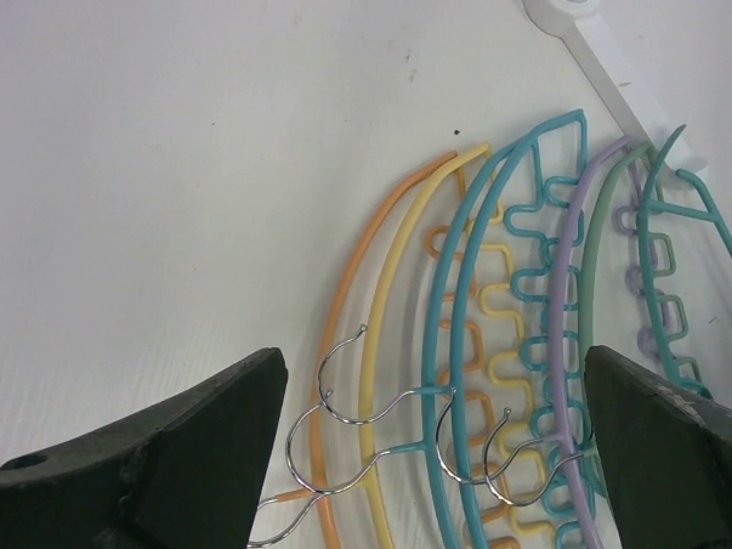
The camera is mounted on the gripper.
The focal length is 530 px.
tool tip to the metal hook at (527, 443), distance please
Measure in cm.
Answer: 22.0 cm
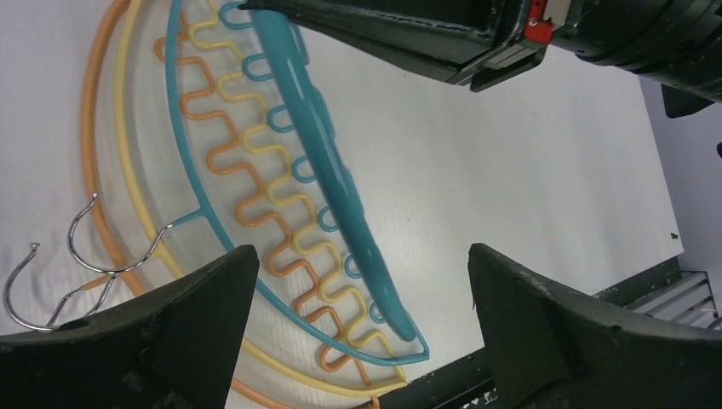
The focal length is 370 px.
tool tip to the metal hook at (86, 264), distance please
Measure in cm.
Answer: 21.1 cm
